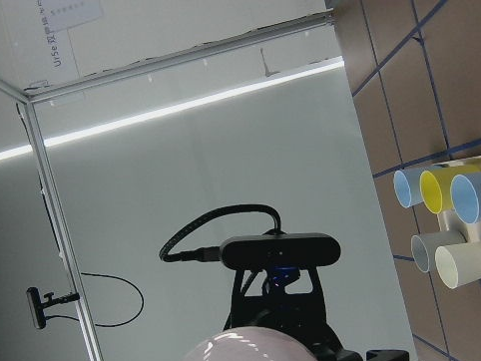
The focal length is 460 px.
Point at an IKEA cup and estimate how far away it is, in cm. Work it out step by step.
Position in the image: (464, 263)
Opposite edges: (462, 245), (475, 280)
Apparent size = sqrt((475 - 462)**2 + (280 - 245)**2) = 37 px
Real size ~ 6.6 cm
Distance from the camera = focal length * real size / apparent size = 460 * 6.6 / 37 = 82.1 cm
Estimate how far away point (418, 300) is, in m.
1.247
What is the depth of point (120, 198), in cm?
236.0
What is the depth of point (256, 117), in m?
2.314
